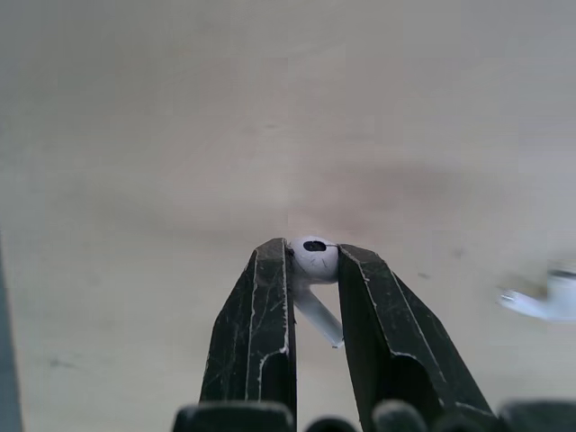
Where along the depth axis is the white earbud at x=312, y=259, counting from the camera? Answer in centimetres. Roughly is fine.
Approximately 9 cm.
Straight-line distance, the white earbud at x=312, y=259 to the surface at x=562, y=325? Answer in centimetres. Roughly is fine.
Approximately 9 cm.
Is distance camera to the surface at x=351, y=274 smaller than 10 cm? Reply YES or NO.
YES.
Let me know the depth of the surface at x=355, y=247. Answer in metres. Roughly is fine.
Approximately 0.09 m.
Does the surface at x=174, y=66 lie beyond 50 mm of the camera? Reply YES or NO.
YES.
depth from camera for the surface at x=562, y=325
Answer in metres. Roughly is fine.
Approximately 0.12 m.
